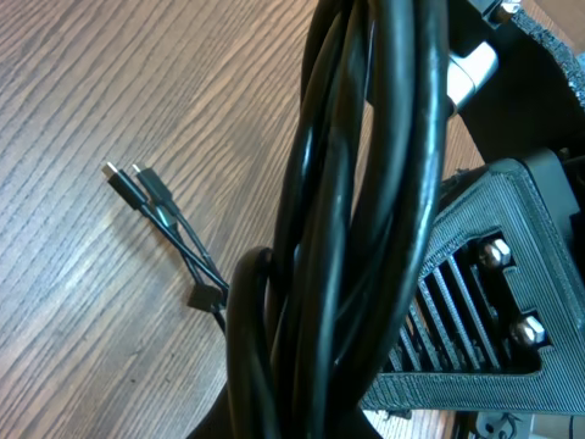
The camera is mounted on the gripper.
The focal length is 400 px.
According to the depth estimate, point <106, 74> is 315 mm from the camera.
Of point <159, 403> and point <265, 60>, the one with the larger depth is point <265, 60>.
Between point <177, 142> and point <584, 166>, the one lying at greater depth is point <177, 142>.
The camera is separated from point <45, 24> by 304 mm.
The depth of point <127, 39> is 329 mm.
